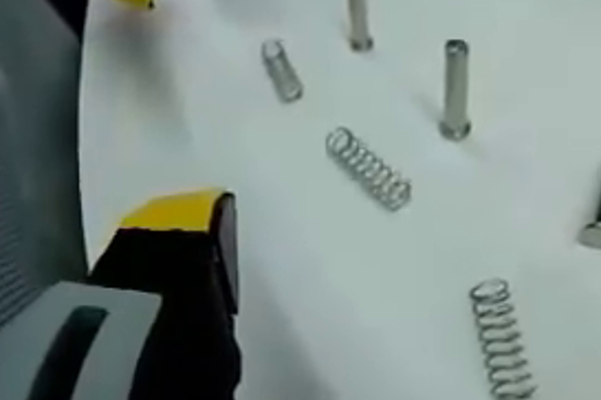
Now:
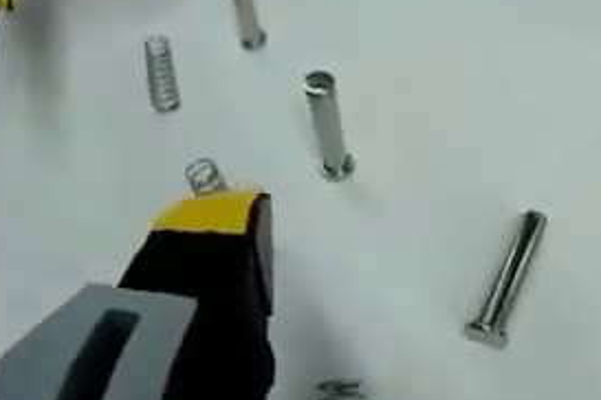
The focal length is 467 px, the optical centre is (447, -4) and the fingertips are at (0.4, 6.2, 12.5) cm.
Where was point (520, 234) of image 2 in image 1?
out of view
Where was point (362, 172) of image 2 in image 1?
[475, 135]
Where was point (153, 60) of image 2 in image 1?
[270, 60]
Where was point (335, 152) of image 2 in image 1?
[459, 116]
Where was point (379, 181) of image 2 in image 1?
[491, 140]
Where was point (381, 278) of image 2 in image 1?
[505, 206]
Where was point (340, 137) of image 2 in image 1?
[463, 99]
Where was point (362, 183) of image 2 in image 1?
[478, 142]
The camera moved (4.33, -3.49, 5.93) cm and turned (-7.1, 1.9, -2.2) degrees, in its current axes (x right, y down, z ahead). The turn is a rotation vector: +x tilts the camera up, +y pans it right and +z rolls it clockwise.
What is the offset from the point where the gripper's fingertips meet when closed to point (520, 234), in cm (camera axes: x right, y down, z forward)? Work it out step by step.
In image 1: out of view, so can't triangulate
Depth by eye ≈ 16.7 cm
Right of the camera ≈ 2.9 cm
Down from the camera ≈ 9.5 cm
From the fingertips = (right, down, depth) − fingertips = (2.9, 9.5, 16.7) − (0.4, 6.2, 12.5) = (2.5, 3.3, 4.2) cm
Between the fingers? no
